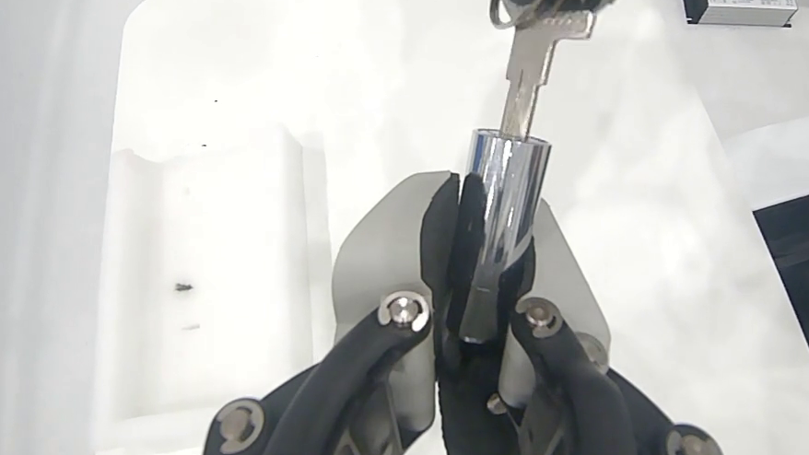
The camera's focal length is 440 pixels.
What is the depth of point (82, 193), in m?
1.143
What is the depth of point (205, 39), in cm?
49.3
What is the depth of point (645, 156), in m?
0.412
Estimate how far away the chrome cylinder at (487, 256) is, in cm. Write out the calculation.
Physical size: about 5.2 cm
Edge pixels: (469, 342), (512, 137)
Size in pixels = sqrt((512 - 469)^2 + (342 - 137)^2) = 209 px
Distance = focal length * physical size / size in pixels = 440 * 5.2 / 209 = 10.9 cm
